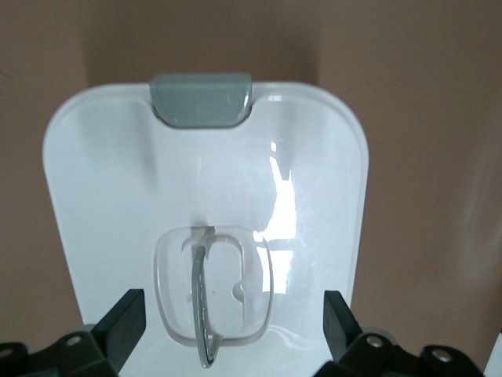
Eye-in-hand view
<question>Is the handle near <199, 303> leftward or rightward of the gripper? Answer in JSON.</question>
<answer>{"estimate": "left"}</answer>
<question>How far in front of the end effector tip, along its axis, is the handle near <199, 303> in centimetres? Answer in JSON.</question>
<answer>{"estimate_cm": 6.3}</answer>
